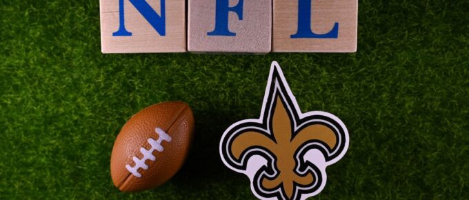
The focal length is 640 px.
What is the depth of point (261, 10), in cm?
34.4
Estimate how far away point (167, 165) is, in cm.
36.0
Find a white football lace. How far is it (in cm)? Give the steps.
Pixel: (148, 152)
Opposite edges: (132, 173), (165, 132)
Apparent size = sqrt((165 - 132)^2 + (173 - 132)^2) = 53 px
True size: about 2.9 cm
Distance = focal length * true size / apparent size = 640 * 2.9 / 53 = 35.0 cm
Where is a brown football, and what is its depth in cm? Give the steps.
Pixel: (152, 146)
Opposite edges: (118, 187), (186, 104)
Apparent size = sqrt((186 - 118)^2 + (187 - 104)^2) = 107 px
True size: about 6.1 cm
Distance = focal length * true size / apparent size = 640 * 6.1 / 107 = 36.5 cm
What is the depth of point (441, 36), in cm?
40.2
